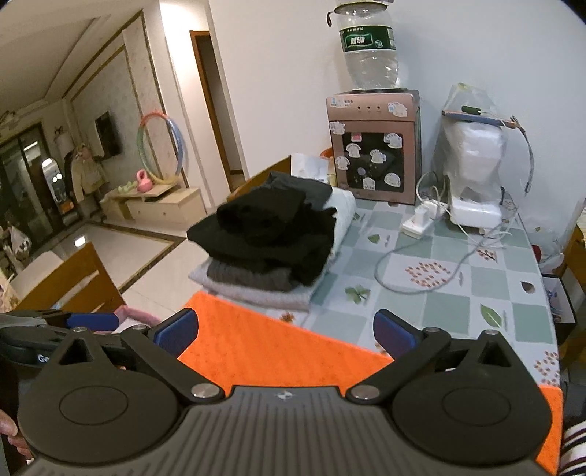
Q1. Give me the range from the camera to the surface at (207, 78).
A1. 265 cm

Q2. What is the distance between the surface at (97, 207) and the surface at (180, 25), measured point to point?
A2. 353 cm

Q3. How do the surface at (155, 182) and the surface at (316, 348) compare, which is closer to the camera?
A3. the surface at (316, 348)

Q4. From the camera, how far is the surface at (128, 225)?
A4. 330 cm

